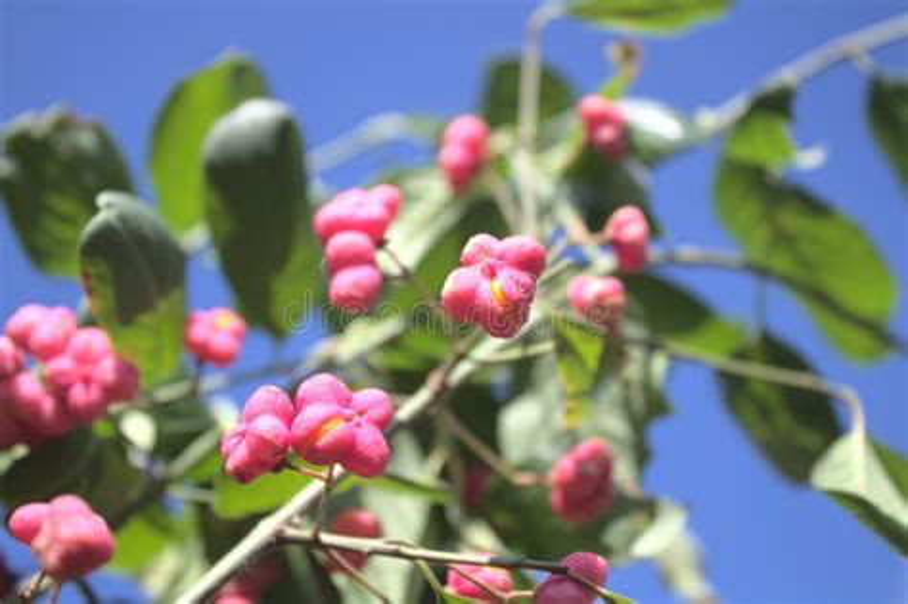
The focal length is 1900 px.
[request] Any idea how far the thin twig @ (324, 501) is from the berry cluster @ (311, 430) in m? Number only.
[reply] 0.010
[request] Any idea how far the green leaf @ (261, 211) is from the sunlit leaf @ (135, 284) in m? Number only.
[reply] 0.032
[request] Any idea how far the pink berry @ (495, 282) is from the pink fruit capsule @ (629, 236) in m? Number only.
[reply] 0.064
